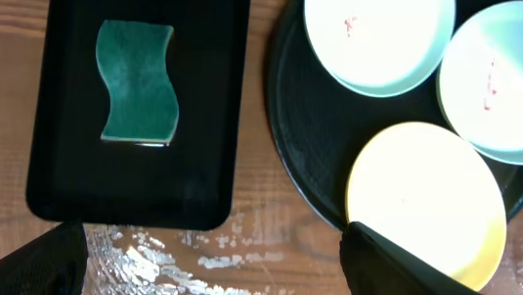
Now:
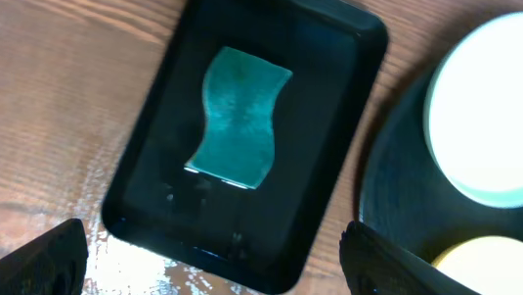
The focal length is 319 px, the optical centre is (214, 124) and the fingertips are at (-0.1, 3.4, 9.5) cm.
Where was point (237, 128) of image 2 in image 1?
[137, 90]
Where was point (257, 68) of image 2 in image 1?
[138, 31]
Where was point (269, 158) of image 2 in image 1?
[174, 109]
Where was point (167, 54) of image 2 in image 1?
[46, 42]
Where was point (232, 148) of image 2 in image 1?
[137, 110]
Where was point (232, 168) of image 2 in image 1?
[142, 128]
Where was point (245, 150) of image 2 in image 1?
[150, 108]
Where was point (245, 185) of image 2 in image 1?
[159, 141]
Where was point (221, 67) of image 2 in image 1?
[104, 39]
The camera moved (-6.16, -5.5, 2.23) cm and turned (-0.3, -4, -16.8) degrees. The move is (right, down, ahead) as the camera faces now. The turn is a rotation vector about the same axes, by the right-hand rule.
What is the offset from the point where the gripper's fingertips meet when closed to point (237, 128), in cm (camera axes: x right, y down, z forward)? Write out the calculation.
Same point in image 1: (137, 90)
Lens distortion: small
Corrected for the turn = (137, 90) rotated by (0.3, 4, 16.8) degrees = (173, 71)
Shift in x = 173 - 237 = -64 px
Pixels from centre = 173 - 214 = -41 px
Depth = (focal length · move right - pixels from centre · move ahead) / shift = (319 · (-6.16) - (-41) · 2.23) / (-64) = (-1965.04 - (-91.43)) / (-64) = -1873.61 / (-64) = 29.3 cm
Right of the camera = (x - centre x) · depth / focal length = (237 - 214) · 29.3 / 319 = 2.1 cm
Down from the camera = (y - centre y) · depth / focal length = (128 - 124) · 29.3 / 319 = 0.4 cm
From the fingertips = (right, down, depth) - fingertips = (2.1, 0.4, 29.3) - (-0.1, 3.4, 9.5) = (2.2, -3.0, 19.8) cm
Between the fingers? no
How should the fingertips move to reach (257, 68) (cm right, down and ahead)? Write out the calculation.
Same point in image 1: (138, 31)
Lens distortion: small
Corrected for the turn = (138, 31) rotated by (0.3, 4, 16.8) degrees = (191, 16)
Shift in x = 191 - 257 = -66 px
Pixels from centre = 191 - 214 = -23 px
Depth = (focal length · move right - pixels from centre · move ahead) / shift = (319 · (-6.16) - (-23) · 2.23) / (-66) = (-1965.04 - (-51.29)) / (-66) = -1913.75 / (-66) = 29.0 cm
Right of the camera = (x - centre x) · depth / focal length = (257 - 214) · 29.0 / 319 = 3.9 cm
Down from the camera = (y - centre y) · depth / focal length = (68 - 124) · 29.0 / 319 = -5.1 cm
From the fingertips = (right, down, depth) - fingertips = (3.9, -5.1, 29.0) - (-0.1, 3.4, 9.5) = (4.0, -8.5, 19.5) cm
Between the fingers? no
